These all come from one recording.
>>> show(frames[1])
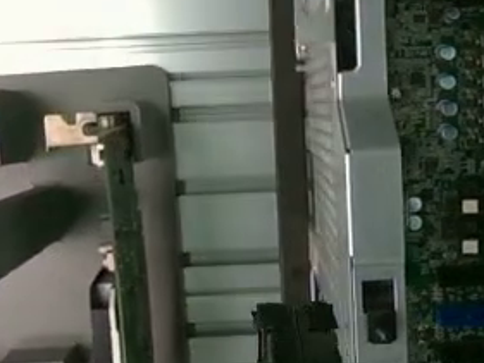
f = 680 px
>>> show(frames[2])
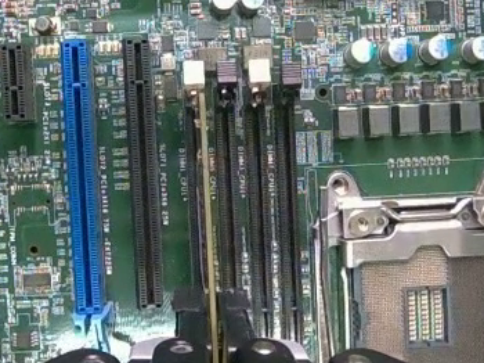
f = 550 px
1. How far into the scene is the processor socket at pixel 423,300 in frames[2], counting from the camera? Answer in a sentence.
Relative to the camera, the processor socket at pixel 423,300 in frames[2] sits at a depth of 20.1cm.
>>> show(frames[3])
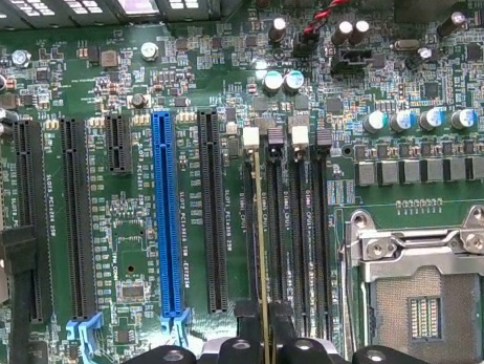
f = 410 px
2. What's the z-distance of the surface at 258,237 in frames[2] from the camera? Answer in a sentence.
The distance between the lens and the surface at 258,237 in frames[2] is 19.3cm.
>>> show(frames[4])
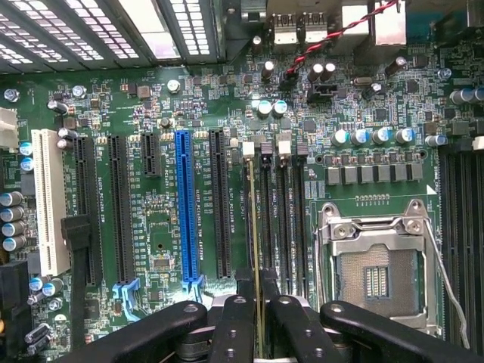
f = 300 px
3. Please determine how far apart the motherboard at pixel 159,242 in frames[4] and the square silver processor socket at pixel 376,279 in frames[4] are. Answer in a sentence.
From the motherboard at pixel 159,242 in frames[4] to the square silver processor socket at pixel 376,279 in frames[4] it is 14.0cm.
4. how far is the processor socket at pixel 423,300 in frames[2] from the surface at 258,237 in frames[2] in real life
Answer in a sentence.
A straight line from the surface at 258,237 in frames[2] to the processor socket at pixel 423,300 in frames[2] would be 6.2cm long.
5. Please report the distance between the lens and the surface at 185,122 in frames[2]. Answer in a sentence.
The distance from the camera to the surface at 185,122 in frames[2] comes out to 18.6cm.
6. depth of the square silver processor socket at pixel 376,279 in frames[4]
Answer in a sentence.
Seen from the camera, the square silver processor socket at pixel 376,279 in frames[4] lies at a depth of 18.7cm.
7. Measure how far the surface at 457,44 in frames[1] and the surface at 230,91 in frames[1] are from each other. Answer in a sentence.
From the surface at 457,44 in frames[1] to the surface at 230,91 in frames[1] it is 12.3cm.
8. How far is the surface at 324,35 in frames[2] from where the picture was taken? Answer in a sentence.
Relative to the camera, the surface at 324,35 in frames[2] sits at a depth of 19.0cm.
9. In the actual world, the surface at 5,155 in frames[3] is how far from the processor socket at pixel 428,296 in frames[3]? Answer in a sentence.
The processor socket at pixel 428,296 in frames[3] lies at a distance from the surface at 5,155 in frames[3] of about 20.6cm.
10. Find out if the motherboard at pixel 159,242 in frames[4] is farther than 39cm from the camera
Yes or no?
no
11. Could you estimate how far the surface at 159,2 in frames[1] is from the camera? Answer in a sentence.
The range from the camera to the surface at 159,2 in frames[1] is 36.4cm.
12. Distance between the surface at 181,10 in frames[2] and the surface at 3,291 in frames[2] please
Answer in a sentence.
The direct distance between the surface at 181,10 in frames[2] and the surface at 3,291 in frames[2] works out to 11.6cm.
